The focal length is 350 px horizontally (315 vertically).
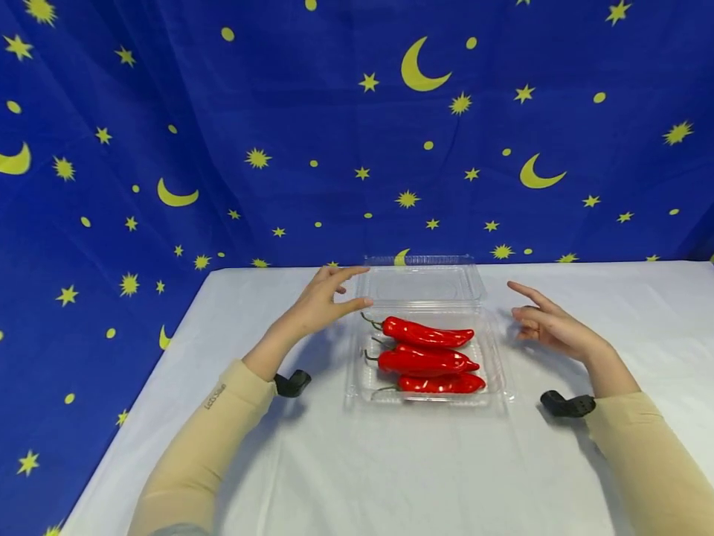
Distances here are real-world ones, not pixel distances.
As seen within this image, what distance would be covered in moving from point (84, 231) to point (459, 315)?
57.5cm

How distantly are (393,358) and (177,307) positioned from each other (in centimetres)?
43.2

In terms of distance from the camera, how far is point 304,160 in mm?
577

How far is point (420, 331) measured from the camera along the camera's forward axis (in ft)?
1.75

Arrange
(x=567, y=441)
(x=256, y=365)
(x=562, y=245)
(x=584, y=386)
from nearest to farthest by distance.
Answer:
1. (x=256, y=365)
2. (x=567, y=441)
3. (x=584, y=386)
4. (x=562, y=245)

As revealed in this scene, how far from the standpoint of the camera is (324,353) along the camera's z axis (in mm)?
592

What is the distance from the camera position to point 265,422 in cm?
51.6

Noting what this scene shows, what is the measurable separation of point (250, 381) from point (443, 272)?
1.486 feet

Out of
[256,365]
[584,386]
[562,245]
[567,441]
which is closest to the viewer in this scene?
[256,365]

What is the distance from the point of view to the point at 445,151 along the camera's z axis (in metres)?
0.57

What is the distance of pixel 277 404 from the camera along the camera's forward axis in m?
0.54

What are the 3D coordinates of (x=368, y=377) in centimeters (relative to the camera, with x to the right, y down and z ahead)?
(1.8, 19.1, 55.0)

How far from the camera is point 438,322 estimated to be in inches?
23.62

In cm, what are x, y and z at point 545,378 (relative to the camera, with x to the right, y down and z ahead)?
(28.6, 18.7, 53.6)

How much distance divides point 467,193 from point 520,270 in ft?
0.72

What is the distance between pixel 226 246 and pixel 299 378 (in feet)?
1.32

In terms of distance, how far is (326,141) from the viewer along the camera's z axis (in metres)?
0.55

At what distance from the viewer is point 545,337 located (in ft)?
1.77

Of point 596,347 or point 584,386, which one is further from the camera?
point 584,386

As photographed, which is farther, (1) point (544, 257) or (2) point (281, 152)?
(1) point (544, 257)

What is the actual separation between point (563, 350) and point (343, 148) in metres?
0.48

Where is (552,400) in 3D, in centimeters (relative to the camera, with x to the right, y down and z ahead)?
(25.8, 19.4, 46.8)

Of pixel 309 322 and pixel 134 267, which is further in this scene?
pixel 134 267
